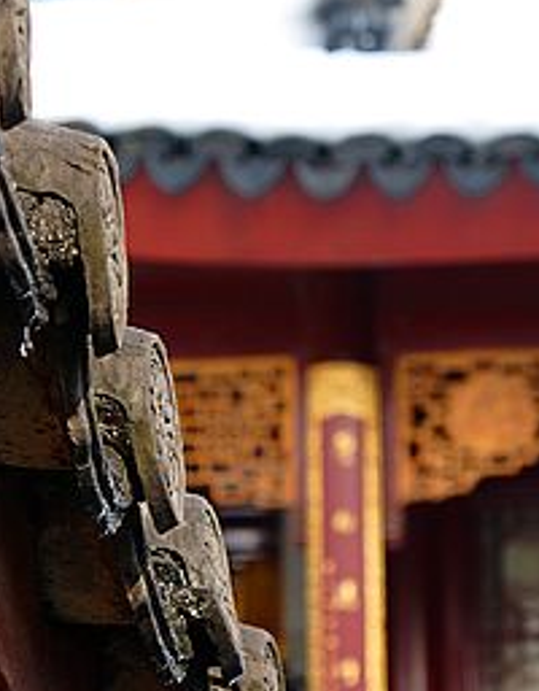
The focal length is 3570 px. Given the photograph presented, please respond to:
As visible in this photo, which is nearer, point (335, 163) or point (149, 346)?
point (149, 346)

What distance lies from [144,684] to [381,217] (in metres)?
6.53

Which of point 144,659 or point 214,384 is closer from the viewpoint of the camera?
point 144,659

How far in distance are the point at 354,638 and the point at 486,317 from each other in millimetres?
1027

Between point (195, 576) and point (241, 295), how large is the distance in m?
7.38

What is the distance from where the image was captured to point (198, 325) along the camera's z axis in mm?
10329

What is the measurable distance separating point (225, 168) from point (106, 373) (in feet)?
22.1

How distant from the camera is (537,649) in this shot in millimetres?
11608

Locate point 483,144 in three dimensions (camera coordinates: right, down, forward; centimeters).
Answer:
(56, -53, 939)

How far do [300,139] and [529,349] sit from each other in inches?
52.8

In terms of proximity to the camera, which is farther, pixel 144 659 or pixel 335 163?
pixel 335 163

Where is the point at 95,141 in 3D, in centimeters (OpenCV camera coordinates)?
(-12, -14, 251)

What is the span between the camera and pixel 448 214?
9596 millimetres

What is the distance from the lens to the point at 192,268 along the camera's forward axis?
391 inches

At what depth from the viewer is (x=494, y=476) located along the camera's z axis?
11.7m

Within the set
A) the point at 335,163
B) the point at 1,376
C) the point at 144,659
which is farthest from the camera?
the point at 335,163

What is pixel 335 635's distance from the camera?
10136 mm

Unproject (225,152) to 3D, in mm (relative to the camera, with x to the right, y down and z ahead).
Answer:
(-117, -507, 9390)

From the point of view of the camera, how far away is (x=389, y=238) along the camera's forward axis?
9613 millimetres

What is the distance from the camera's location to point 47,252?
245cm

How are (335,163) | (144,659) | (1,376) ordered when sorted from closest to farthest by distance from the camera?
(1,376)
(144,659)
(335,163)

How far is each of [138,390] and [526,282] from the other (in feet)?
25.2

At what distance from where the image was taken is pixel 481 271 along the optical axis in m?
10.4
